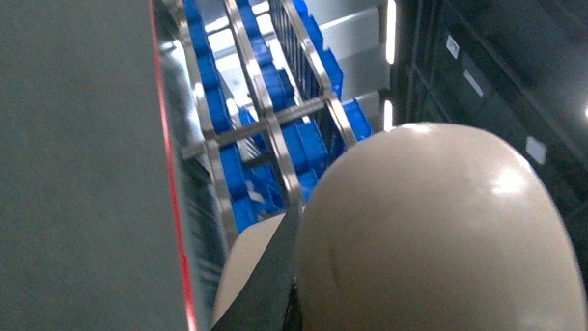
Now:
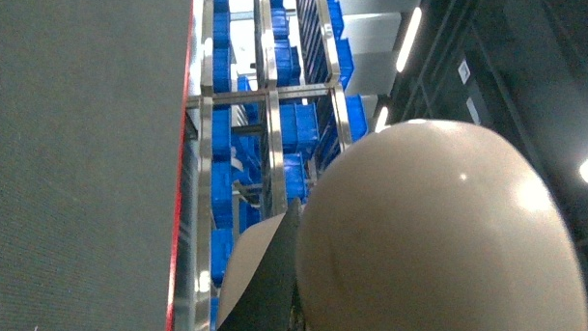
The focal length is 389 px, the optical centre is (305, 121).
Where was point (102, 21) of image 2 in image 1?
[64, 133]
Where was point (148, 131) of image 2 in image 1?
[136, 212]
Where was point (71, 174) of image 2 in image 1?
[62, 281]
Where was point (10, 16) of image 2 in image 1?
out of view
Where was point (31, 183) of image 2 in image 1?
[22, 305]
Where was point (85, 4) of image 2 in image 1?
[42, 126]
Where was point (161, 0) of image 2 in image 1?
[123, 85]
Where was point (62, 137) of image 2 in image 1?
[45, 253]
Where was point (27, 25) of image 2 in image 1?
out of view
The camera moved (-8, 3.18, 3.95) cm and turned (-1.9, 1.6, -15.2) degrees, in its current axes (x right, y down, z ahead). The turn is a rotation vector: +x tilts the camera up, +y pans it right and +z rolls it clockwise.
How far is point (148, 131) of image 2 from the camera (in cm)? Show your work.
In image 1: (136, 212)
Lens distortion: small
Corrected for the turn = (136, 212) rotated by (1.9, -1.6, 15.2) degrees = (107, 151)
Parallax in x = 107 - 148 = -41 px
Pixels from centre = 107 - 305 = -198 px
Depth = (focal length * move right - pixels from centre * move ahead) / parallax = (389 * (-8) - (-198) * 3.95) / (-41) = (-3112 - (-782.1)) / (-41) = -2329.9 / (-41) = 56.8 cm
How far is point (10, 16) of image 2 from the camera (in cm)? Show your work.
In image 1: out of view, so can't triangulate
Estimated depth ~ 28.5 cm
